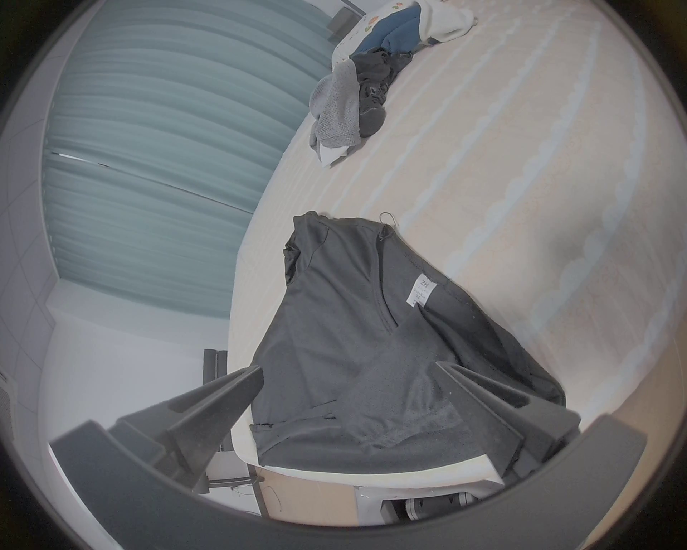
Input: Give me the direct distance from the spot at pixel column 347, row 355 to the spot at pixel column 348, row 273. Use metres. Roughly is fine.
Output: roughly 0.10m
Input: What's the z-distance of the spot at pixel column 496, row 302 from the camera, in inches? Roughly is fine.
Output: roughly 4in
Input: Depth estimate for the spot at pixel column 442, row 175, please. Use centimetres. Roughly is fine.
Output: roughly 17cm
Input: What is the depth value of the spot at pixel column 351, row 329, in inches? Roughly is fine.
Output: roughly 8in
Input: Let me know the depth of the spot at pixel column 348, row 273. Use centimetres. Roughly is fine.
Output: roughly 24cm
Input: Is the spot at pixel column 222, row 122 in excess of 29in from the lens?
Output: yes
